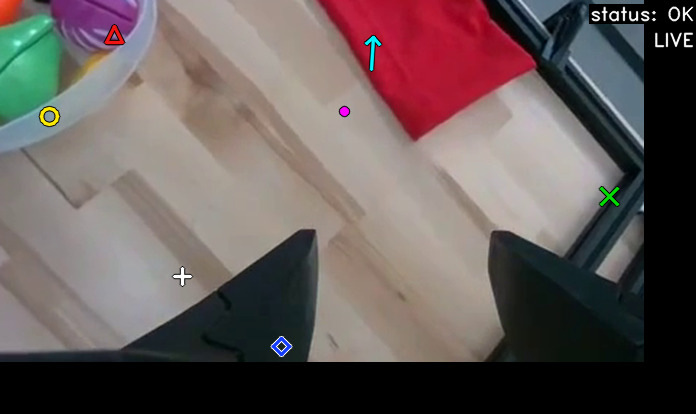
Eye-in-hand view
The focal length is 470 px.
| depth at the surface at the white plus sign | 32.0 cm |
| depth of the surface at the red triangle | 30.5 cm |
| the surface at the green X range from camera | 39.2 cm |
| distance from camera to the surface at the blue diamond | 7.5 cm |
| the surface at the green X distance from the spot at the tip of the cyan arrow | 25.0 cm |
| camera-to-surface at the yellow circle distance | 28.4 cm |
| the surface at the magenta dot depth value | 36.5 cm |
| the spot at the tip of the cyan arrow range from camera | 37.5 cm |
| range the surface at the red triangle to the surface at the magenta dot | 16.2 cm |
